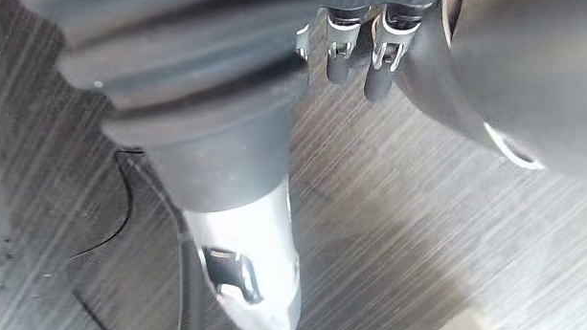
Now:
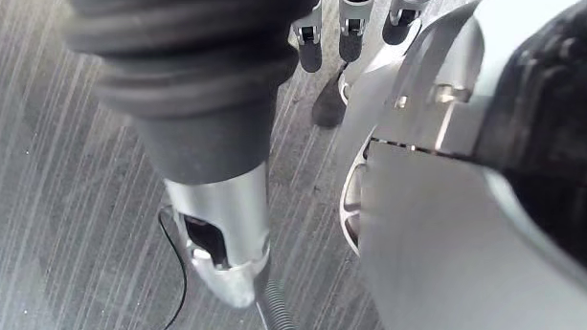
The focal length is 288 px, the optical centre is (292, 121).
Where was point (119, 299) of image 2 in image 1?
[68, 206]
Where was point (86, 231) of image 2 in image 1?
[46, 141]
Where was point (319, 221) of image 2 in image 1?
hidden
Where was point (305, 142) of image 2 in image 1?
hidden
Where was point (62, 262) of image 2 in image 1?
[20, 161]
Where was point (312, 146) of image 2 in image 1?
hidden
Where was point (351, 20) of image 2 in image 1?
moved
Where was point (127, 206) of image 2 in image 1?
[88, 131]
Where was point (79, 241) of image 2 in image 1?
[37, 148]
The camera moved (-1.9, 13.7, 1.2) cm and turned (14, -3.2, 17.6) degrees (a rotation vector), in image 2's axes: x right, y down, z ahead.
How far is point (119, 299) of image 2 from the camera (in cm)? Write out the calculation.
In image 1: (68, 206)
Lens distortion: small
Without the rotation = (68, 206) rotated by (-14, 3.2, -17.6) degrees = (114, 355)
Disparity in y = 355 - 299 = 56 px
Pixels from centre = 355 - 121 = 234 px
Depth = (focal length × move down - pixels from centre × move ahead) / disparity = (288 × 13.7 - 234 × 1.2) / 56 = (3945.6 - 280.8) / 56 = 3664.8 / 56 = 65.4 cm
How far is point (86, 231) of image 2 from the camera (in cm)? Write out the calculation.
In image 1: (46, 141)
Lens distortion: small
Without the rotation = (46, 141) rotated by (-14, 3.2, -17.6) degrees = (83, 286)
Disparity in y = 286 - 231 = 55 px
Pixels from centre = 286 - 121 = 165 px
Depth = (focal length × move down - pixels from centre × move ahead) / disparity = (288 × 13.7 - 165 × 1.2) / 55 = (3945.6 - 198) / 55 = 3747.6 / 55 = 68.1 cm
